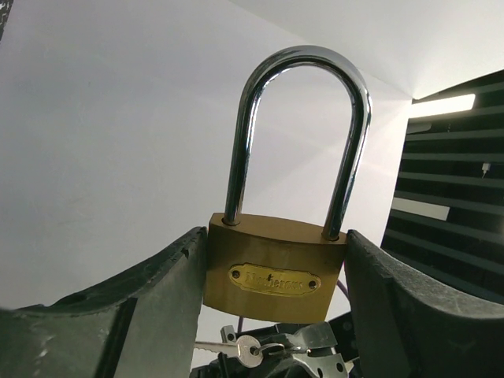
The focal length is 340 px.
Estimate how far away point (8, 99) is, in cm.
66.5
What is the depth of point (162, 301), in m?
0.08
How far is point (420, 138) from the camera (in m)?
2.62
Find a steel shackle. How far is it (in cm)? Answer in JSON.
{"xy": [299, 55], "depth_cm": 11.3}
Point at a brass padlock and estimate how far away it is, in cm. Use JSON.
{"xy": [276, 256], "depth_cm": 12.9}
